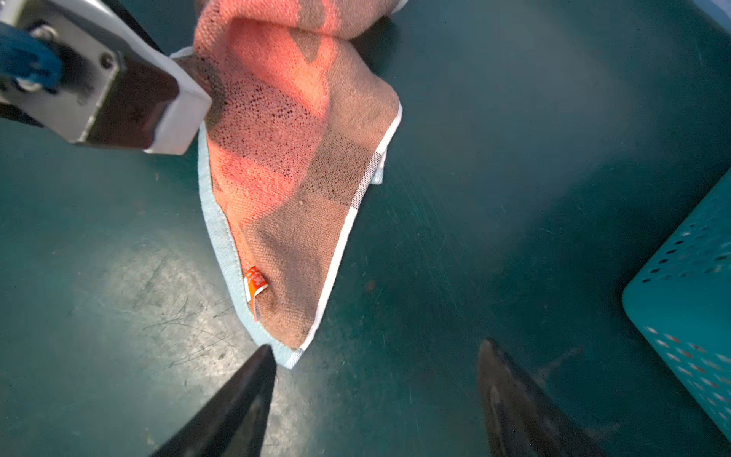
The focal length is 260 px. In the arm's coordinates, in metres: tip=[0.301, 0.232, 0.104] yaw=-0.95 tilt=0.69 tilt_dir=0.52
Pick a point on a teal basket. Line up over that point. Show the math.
Teal basket: pixel (671, 322)
Where the gripper would land: (353, 319)
Gap right in the picture ≈ 0.200 m
Gap up in the picture ≈ 0.000 m
Picture right, in the arm's axes = (cos(yaw), sin(yaw)) = (cos(-0.95), sin(-0.95)) = (0.582, -0.813)
Picture up, in the arm's axes = (-sin(yaw), cos(yaw)) = (0.813, 0.582)
Move = gap right × picture right + gap up × picture up = 0.200 × (0.582, -0.813) + 0.000 × (0.813, 0.582) = (0.116, -0.163) m
Target = tip + move = (0.301, 0.232) + (0.116, -0.163) = (0.417, 0.069) m
Distance to move = √(0.116² + (-0.163)²) = 0.200 m
Lined up before moving (within 0.02 m)? 0.200 ≥ 0.02, so no
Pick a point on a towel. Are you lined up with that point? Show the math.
Towel: pixel (298, 129)
Where the gripper would land: (353, 319)
Gap right in the picture ≈ -0.041 m
Gap up in the picture ≈ 0.123 m
Picture right, in the arm's axes = (cos(yaw), sin(yaw)) = (cos(-0.95), sin(-0.95)) = (0.582, -0.813)
Picture up, in the arm's axes = (-sin(yaw), cos(yaw)) = (0.813, 0.582)
Move = gap right × picture right + gap up × picture up = -0.041 × (0.582, -0.813) + 0.123 × (0.813, 0.582) = (0.076, 0.105) m
Target = tip + move = (0.301, 0.232) + (0.076, 0.105) = (0.377, 0.337) m
Distance to move = √(0.076² + 0.105²) = 0.130 m
Lined up (within 0.02 m)? 0.130 ≥ 0.02, so no
